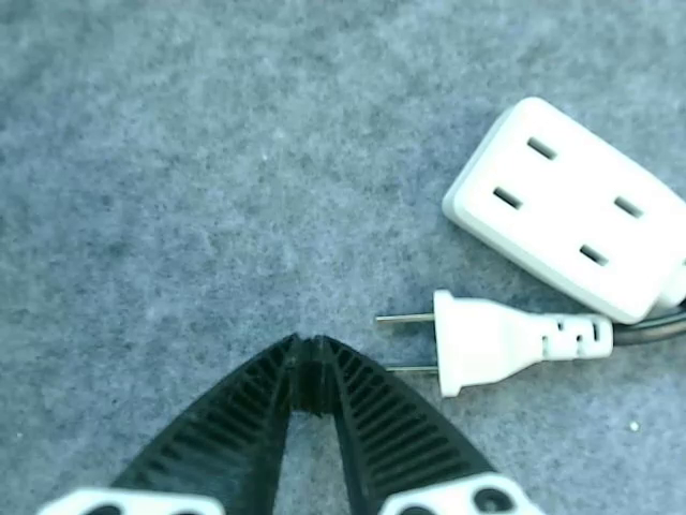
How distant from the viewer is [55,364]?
12.4 cm

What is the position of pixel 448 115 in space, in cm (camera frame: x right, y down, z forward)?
(2.3, -3.5, 11.8)

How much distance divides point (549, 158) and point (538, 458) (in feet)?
0.238

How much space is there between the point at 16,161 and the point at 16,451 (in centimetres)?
7.5

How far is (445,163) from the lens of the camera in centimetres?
11.8

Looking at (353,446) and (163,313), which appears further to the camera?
(163,313)

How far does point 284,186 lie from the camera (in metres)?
0.120

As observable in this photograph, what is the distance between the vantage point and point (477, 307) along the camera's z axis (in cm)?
10.8

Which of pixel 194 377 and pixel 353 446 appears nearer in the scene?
pixel 353 446

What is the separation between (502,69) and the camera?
4.62 inches

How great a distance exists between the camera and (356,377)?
4.01 inches

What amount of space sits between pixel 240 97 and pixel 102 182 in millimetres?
41

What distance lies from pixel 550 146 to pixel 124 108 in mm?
101

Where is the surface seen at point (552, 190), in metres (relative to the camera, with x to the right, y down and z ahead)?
(0.041, -0.014, 0.101)

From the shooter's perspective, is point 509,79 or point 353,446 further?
point 509,79

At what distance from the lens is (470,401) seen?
120mm

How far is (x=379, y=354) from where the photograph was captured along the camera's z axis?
0.121 metres

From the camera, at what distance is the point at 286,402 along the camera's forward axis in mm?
103

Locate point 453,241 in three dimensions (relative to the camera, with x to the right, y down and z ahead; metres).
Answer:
(0.024, -0.004, 0.119)

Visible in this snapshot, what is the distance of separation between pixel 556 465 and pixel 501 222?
64mm

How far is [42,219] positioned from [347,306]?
8.1 cm
